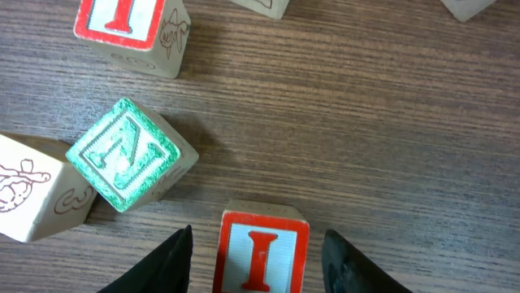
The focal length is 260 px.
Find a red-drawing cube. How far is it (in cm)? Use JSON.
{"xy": [264, 228], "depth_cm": 8.6}
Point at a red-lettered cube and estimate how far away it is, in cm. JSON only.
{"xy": [136, 29], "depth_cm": 9.5}
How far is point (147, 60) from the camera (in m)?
0.10
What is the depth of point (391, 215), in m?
0.12
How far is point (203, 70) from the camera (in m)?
0.12
